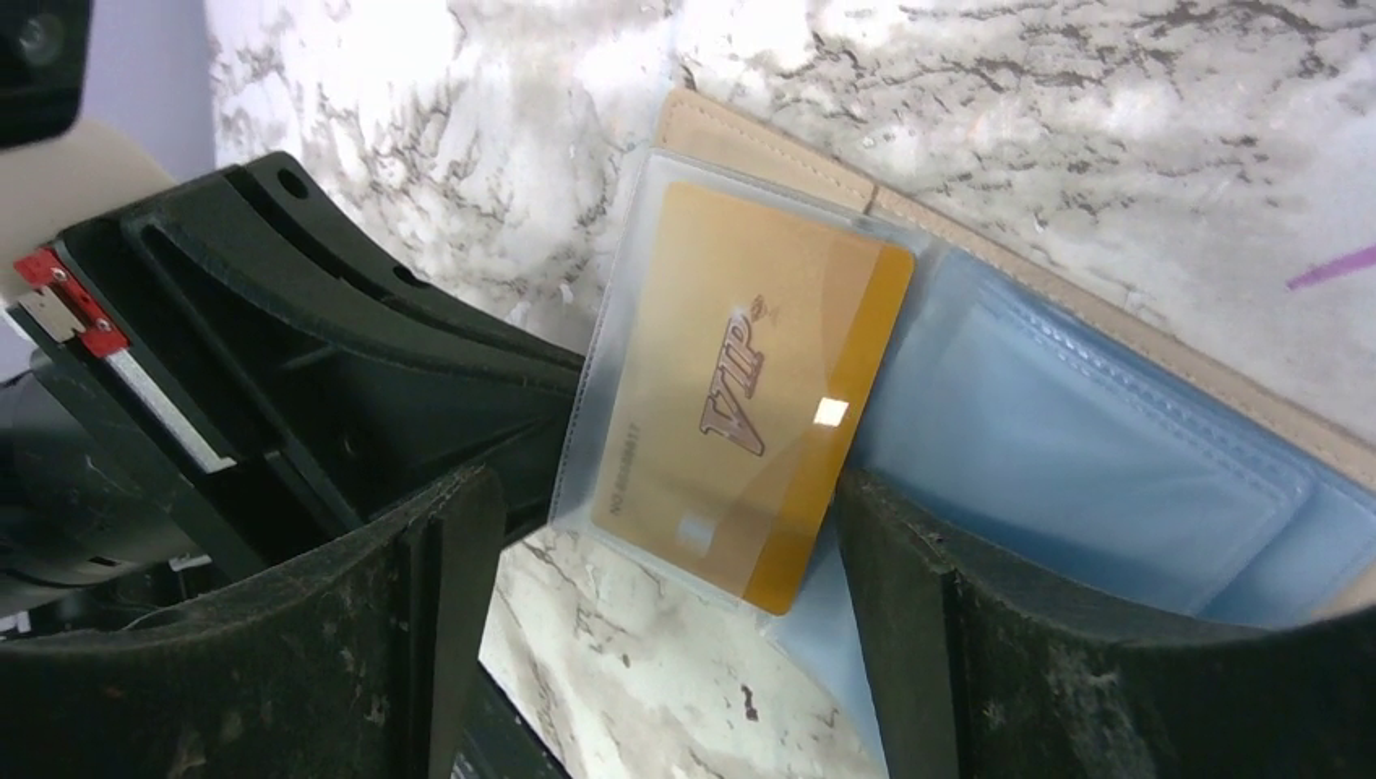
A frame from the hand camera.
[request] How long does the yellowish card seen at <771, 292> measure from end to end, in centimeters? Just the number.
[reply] 8.4
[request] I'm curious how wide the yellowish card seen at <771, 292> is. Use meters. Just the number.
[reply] 0.052
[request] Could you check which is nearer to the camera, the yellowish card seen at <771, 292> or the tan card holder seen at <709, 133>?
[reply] yellowish card
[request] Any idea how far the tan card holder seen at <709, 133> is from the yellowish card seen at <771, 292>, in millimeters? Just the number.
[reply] 52
